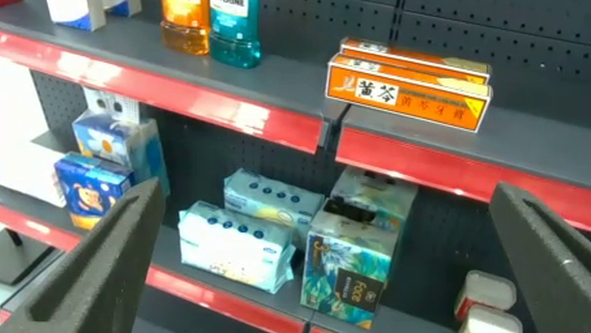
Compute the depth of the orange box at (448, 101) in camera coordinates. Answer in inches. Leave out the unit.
19.1
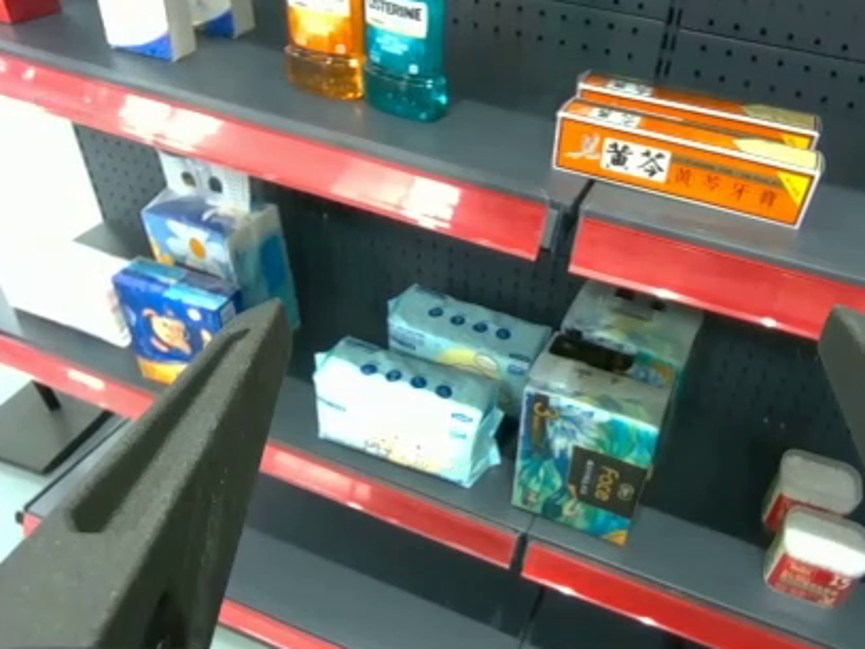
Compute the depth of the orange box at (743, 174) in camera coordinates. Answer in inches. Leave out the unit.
19.1
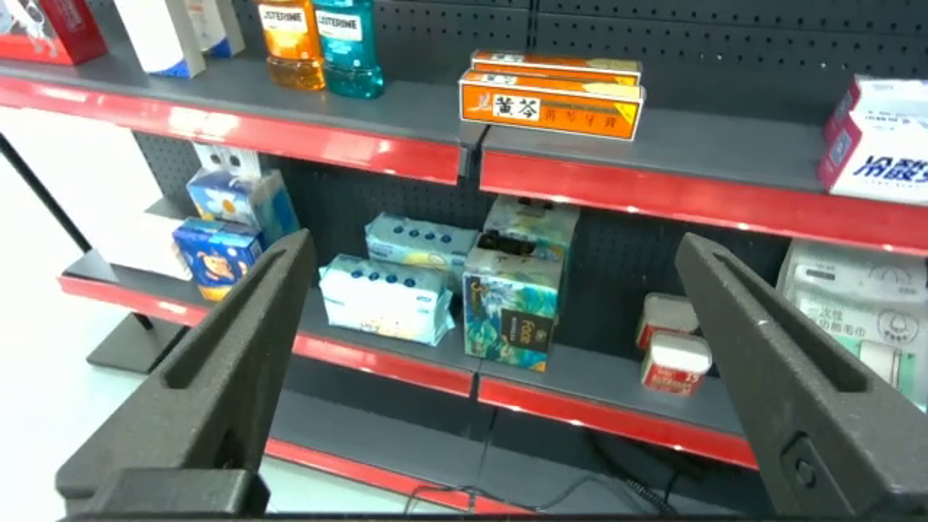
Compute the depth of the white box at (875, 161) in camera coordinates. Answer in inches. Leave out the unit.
15.5
